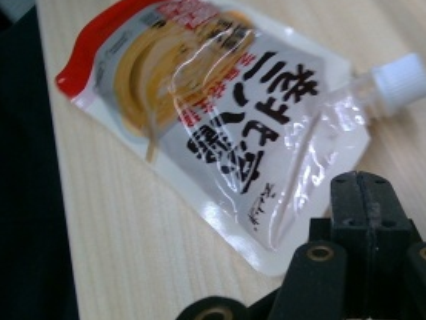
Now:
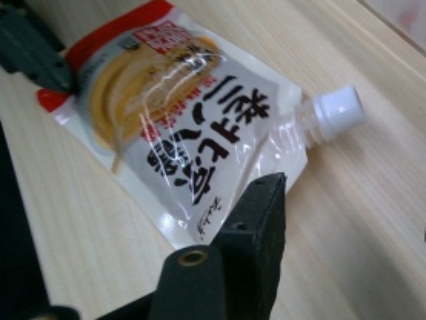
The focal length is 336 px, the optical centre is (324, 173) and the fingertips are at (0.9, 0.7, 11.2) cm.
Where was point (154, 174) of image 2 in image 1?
[196, 162]
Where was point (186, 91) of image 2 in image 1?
[223, 71]
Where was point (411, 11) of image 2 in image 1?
out of view
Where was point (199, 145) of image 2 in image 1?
[243, 128]
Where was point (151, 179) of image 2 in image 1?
[192, 167]
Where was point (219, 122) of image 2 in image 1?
[264, 102]
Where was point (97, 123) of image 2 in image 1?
[126, 108]
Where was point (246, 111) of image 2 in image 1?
[293, 89]
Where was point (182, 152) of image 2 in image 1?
[226, 137]
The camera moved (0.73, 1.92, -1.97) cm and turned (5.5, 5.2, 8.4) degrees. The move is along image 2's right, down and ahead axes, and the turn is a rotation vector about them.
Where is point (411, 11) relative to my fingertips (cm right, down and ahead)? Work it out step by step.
Same point in image 1: out of view, so can't triangulate
Depth by eye ≈ 15.5 cm
Right of the camera ≈ 4.1 cm
Down from the camera ≈ -7.6 cm
Offset = (right, down, depth) - fingertips = (4.1, -7.6, 15.5) - (0.9, 0.7, 11.2) = (3.2, -8.3, 4.3) cm
Would the fingertips close on that exact spot? no
